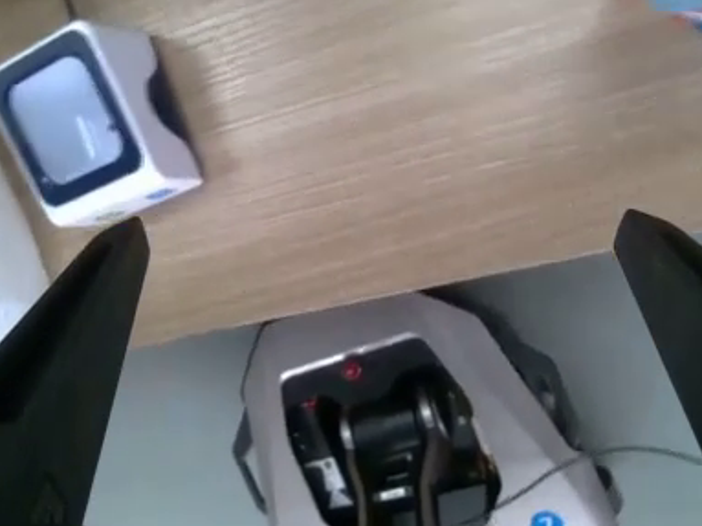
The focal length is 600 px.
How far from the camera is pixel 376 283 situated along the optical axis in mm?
404

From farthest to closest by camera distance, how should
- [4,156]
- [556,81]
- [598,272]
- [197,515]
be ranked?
1. [197,515]
2. [598,272]
3. [4,156]
4. [556,81]

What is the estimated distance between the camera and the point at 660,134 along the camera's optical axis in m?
0.35

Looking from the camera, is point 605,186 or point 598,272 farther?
point 598,272

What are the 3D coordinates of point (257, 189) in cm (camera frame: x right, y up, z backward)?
(-6.5, 5.2, -41.5)

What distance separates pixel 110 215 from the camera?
1.365 feet

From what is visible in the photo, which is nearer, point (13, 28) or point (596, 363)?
point (13, 28)

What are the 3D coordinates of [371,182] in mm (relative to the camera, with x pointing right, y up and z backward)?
(13, 54, -395)

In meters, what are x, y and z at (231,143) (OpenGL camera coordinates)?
(-0.083, 0.084, -0.414)

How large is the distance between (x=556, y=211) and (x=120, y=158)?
27.5cm

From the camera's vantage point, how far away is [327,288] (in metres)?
0.41

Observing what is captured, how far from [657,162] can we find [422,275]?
0.15 meters

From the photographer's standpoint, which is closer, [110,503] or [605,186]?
[605,186]

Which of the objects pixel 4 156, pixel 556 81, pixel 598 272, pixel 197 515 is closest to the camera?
pixel 556 81

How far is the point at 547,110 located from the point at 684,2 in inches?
3.73

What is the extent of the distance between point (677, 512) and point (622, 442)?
0.17m

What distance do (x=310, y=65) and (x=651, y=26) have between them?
0.670ft

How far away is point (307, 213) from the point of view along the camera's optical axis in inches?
16.08

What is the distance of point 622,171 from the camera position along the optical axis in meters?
0.36

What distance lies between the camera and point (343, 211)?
0.40 m

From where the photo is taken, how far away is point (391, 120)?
1.265 feet

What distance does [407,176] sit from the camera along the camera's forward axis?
388 mm

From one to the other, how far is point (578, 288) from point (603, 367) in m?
0.16
